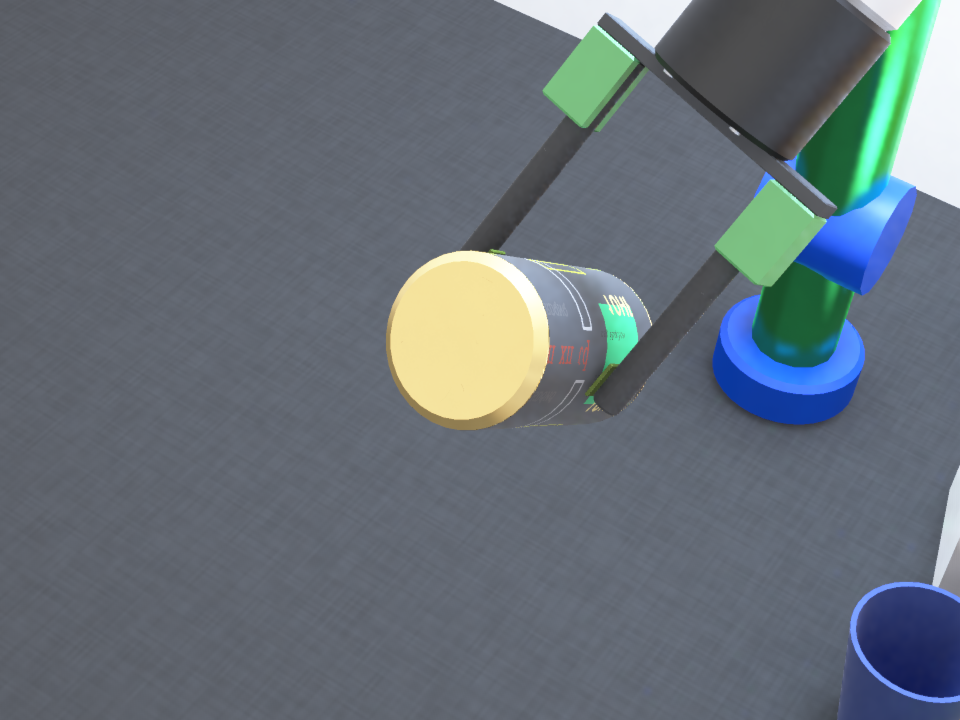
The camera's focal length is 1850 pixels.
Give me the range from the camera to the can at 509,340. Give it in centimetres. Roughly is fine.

67

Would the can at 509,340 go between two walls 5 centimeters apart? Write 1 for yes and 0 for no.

0

